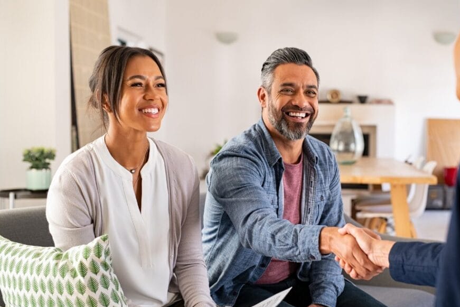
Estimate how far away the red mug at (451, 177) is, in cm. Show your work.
Endpoints: (450, 166), (450, 186)
Actual size ≈ 27.6 cm
Size in pixels = 186 − 166 = 20 px
Focal length ≈ 580 px
Distance = focal length × actual size ÷ size in pixels = 580 × 27.6 ÷ 20 = 800.4 cm
